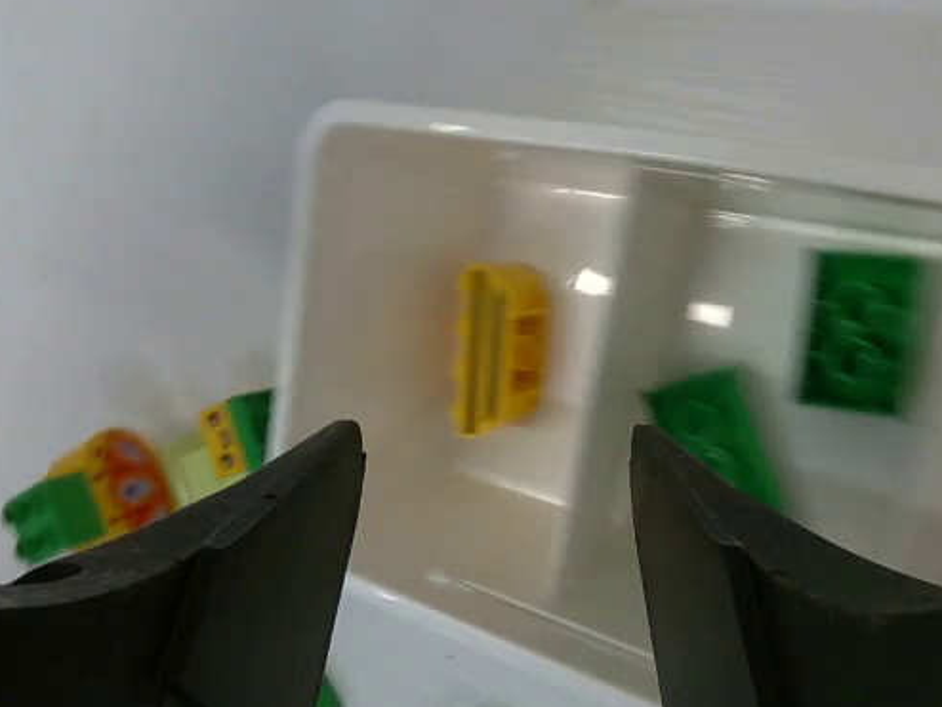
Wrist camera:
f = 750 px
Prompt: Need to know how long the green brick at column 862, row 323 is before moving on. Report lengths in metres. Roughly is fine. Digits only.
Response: 0.05

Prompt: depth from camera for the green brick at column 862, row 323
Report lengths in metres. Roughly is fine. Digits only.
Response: 0.22

